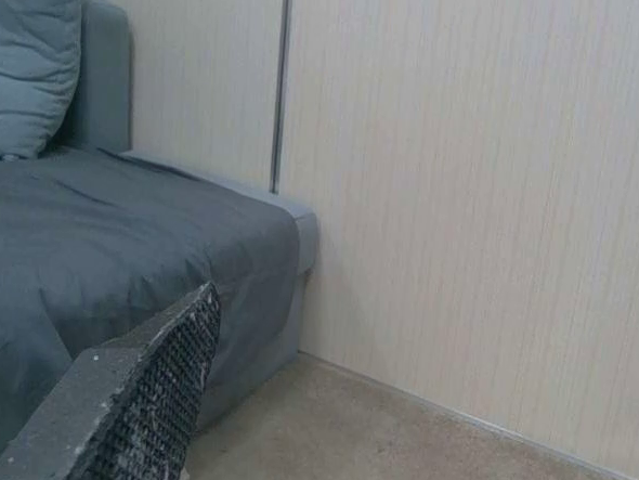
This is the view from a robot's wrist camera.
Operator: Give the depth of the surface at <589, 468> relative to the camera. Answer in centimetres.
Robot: 101.5 cm
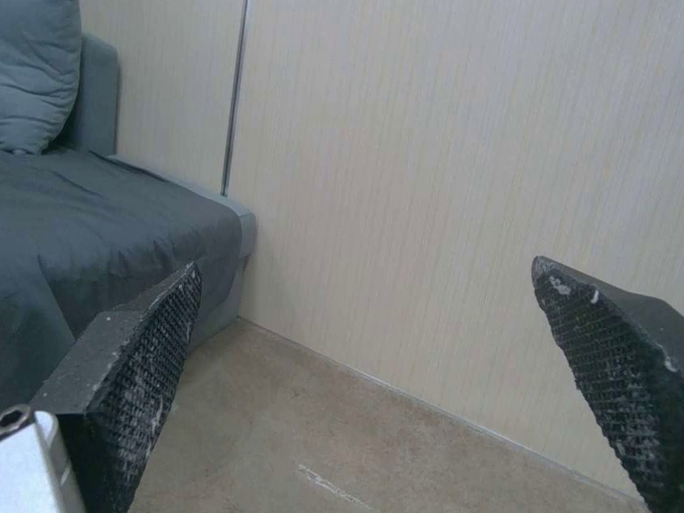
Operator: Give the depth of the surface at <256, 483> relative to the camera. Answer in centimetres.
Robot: 74.1 cm
